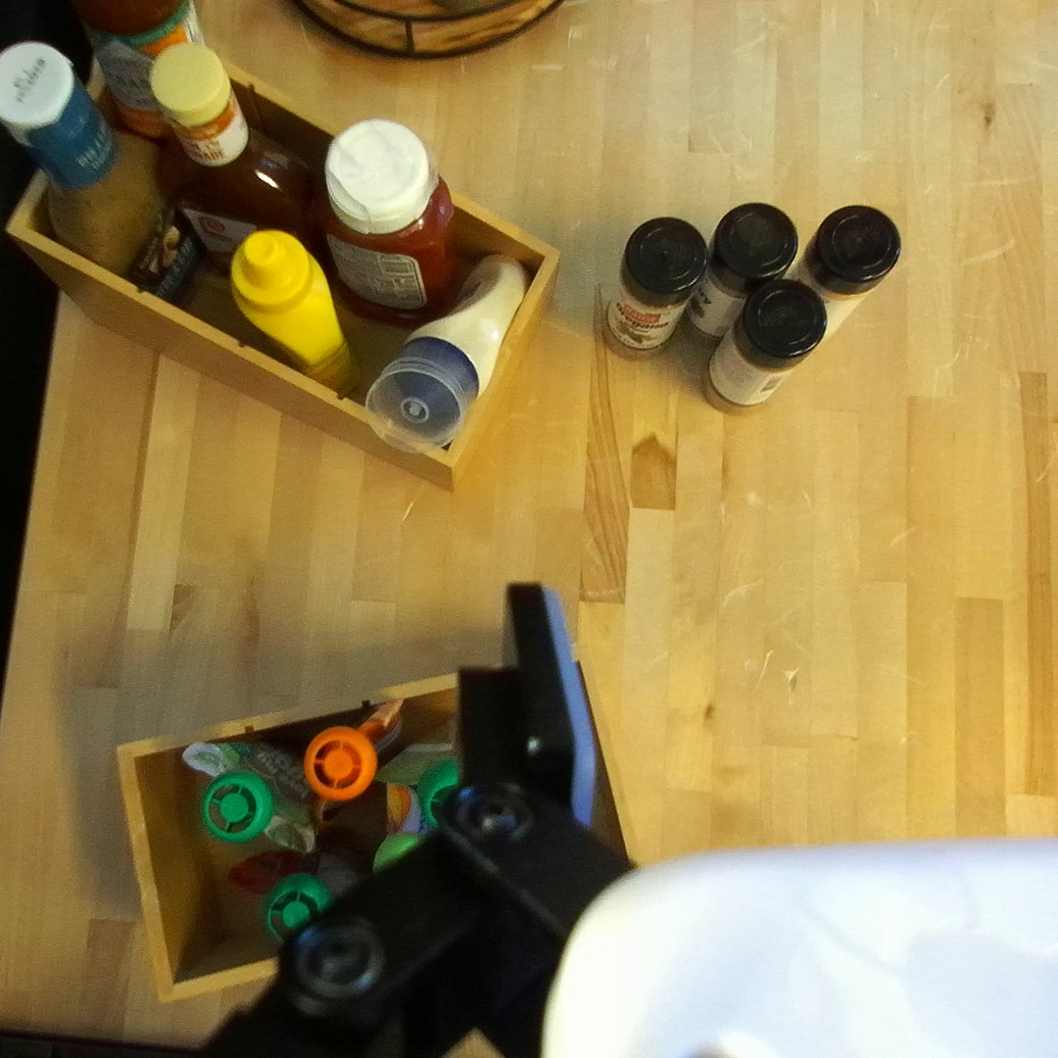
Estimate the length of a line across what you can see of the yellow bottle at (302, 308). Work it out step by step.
Physical span ≈ 4.0 cm
Opposite edges: (271, 336), (328, 286)
Span in the image = sqrt((328 - 271)^2 + (336 - 286)^2) = 76 px
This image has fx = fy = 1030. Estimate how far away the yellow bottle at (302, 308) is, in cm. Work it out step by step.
Depth = focal length * physical span / span in the image = 1030 * 4.0 / 76 = 54.2 cm
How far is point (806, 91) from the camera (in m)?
0.681
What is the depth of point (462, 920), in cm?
10.0
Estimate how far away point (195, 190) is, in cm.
54.6
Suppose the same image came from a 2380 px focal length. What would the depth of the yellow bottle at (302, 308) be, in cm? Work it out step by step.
Depth = focal length * physical span / span in the image = 2380 * 4.0 / 76 = 125.3 cm
